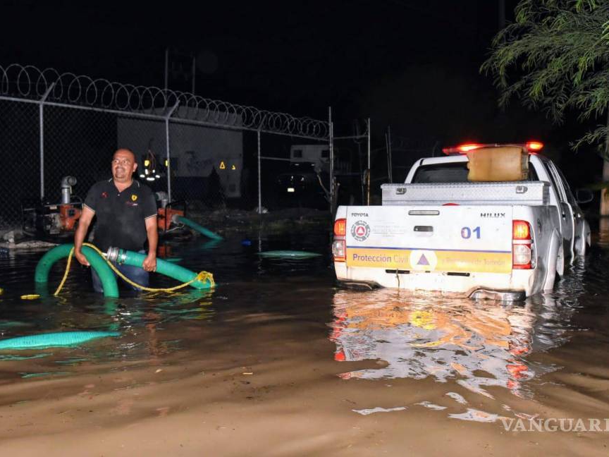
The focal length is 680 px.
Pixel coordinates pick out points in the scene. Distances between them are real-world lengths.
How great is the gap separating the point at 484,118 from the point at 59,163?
2124 cm

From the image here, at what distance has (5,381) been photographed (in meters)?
4.25

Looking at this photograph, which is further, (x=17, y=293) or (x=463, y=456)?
(x=17, y=293)

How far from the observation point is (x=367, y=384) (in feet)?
14.1

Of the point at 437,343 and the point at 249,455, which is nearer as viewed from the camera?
the point at 249,455

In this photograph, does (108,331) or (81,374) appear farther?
(108,331)

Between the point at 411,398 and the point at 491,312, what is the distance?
2.82 m

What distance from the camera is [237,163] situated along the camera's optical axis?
30956 millimetres

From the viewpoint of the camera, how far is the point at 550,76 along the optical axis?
7577 mm

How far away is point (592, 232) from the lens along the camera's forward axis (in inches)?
678

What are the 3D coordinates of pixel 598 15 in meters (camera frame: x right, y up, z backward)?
(2.69, 1.95, -6.33)

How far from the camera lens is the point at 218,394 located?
4.09 metres

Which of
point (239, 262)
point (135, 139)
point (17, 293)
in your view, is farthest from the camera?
point (135, 139)

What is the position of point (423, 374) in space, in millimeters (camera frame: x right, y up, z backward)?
(790, -968, -4520)

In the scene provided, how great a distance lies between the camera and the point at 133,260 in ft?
22.8

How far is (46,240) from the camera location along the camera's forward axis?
39.3 ft

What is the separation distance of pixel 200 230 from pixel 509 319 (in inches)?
350

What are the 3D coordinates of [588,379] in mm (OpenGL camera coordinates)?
(1863, -994, -4528)

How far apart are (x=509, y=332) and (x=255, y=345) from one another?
2.19 metres

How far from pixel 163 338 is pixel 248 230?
1130 cm

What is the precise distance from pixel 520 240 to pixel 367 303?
163 cm

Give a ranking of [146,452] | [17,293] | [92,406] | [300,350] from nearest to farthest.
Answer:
[146,452]
[92,406]
[300,350]
[17,293]

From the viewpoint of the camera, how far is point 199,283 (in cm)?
799
